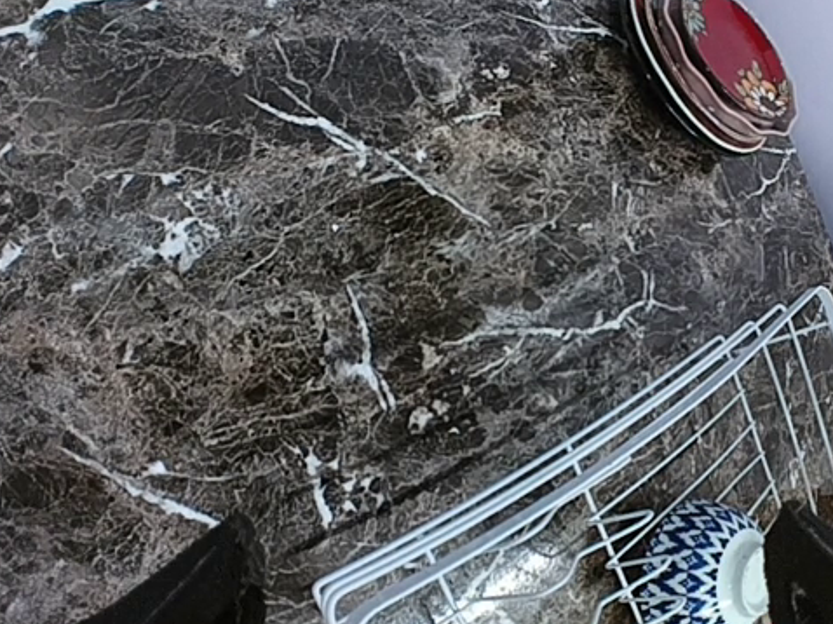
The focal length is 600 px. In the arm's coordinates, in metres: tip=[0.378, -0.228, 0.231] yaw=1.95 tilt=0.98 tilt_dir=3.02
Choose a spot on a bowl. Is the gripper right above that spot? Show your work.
Bowl: pixel (704, 596)
Where the gripper would land: (257, 491)
Offset right in the picture ~ 0.249 m
Offset up in the picture ~ -0.072 m
Picture right, in the arm's axes = (cos(yaw), sin(yaw)) = (cos(1.95), sin(1.95)) = (-0.370, 0.929)
Picture up, in the arm's axes = (-sin(yaw), cos(yaw)) = (-0.929, -0.370)
Move = offset right * picture right + offset up * picture up = 0.249 * (-0.370, 0.929) + (-0.072) * (-0.929, -0.370) = (-0.025, 0.258) m
Goal = tip + move = (0.378, -0.228) + (-0.025, 0.258) = (0.353, 0.030) m
Length of the move = sqrt((-0.025)**2 + 0.258**2) = 0.259 m
Lined up (within 0.02 m)? 0.259 >= 0.02, so no
